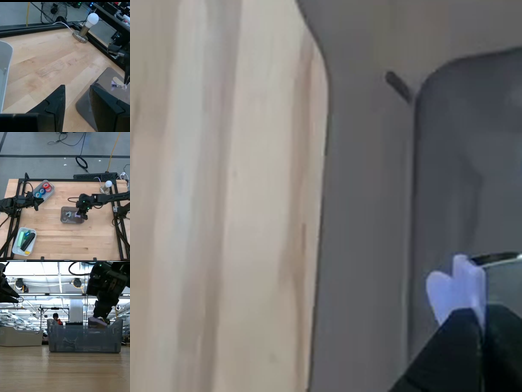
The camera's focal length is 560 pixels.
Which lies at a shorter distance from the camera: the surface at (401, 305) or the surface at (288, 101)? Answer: The surface at (401, 305).
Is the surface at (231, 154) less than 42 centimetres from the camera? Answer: Yes.
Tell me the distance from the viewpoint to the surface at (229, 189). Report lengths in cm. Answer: 28.5 centimetres.
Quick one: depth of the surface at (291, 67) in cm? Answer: 28.7 centimetres.
